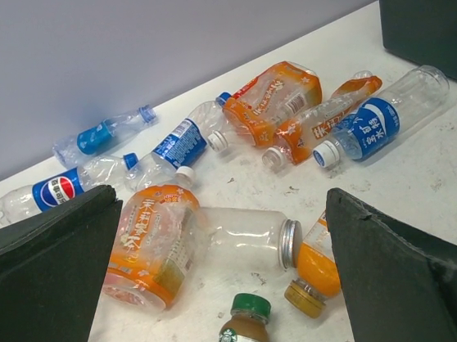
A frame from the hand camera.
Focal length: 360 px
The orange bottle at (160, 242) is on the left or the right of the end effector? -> Left.
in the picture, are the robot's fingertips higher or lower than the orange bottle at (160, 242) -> In the picture, the robot's fingertips appear higher than the orange bottle at (160, 242).
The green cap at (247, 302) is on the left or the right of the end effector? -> Right.
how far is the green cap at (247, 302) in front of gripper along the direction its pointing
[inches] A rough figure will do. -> 1 inch.
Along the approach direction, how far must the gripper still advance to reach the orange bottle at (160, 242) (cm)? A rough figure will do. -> 10 centimetres.
